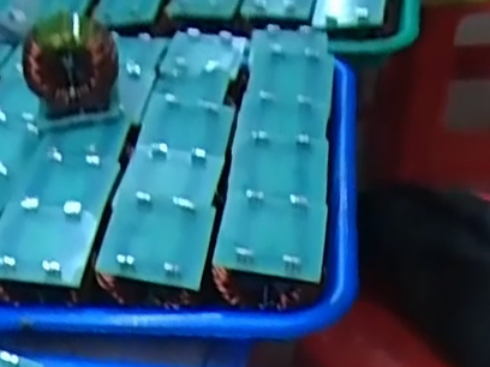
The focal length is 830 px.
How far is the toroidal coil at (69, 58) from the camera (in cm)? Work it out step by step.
Endpoints: (68, 11), (68, 116)
Real size ≈ 5.6 cm
Apparent size = 116 − 11 = 105 px
Depth = focal length × real size / apparent size = 830 × 5.6 / 105 = 44.3 cm
